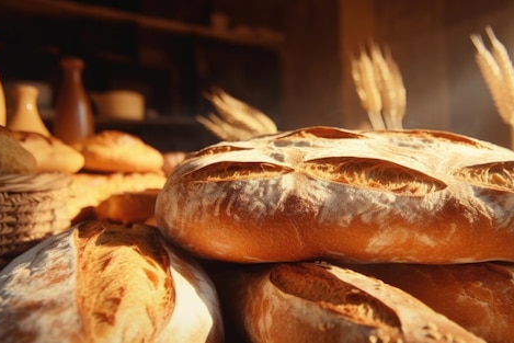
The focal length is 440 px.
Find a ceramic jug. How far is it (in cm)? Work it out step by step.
Pixel: (72, 104)
Opposite edges: (72, 57), (72, 143)
Size in pixels = 143 - 57 = 86 px
Physical size: about 22.0 cm
Distance = focal length * physical size / size in pixels = 440 * 22.0 / 86 = 112.6 cm
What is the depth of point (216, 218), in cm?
62.1
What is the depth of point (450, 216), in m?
0.61
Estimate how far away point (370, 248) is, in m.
0.62
